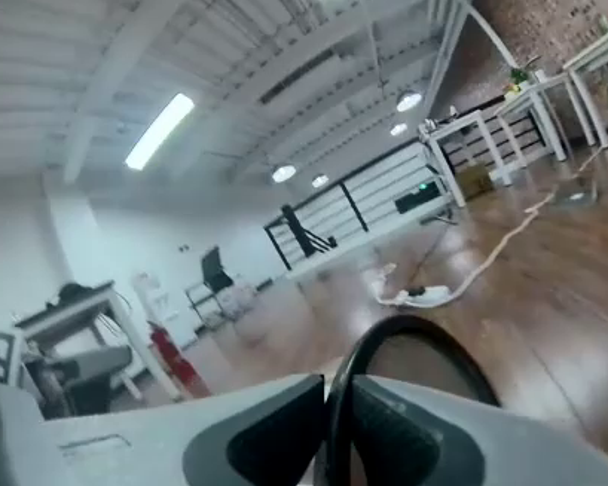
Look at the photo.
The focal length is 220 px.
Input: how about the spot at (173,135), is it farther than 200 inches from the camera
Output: nope
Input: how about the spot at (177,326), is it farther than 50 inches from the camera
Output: yep
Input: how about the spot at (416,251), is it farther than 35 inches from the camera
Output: yep
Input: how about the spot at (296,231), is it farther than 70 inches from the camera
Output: yep
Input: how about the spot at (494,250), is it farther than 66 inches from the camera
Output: nope
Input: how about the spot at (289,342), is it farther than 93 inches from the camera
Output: nope
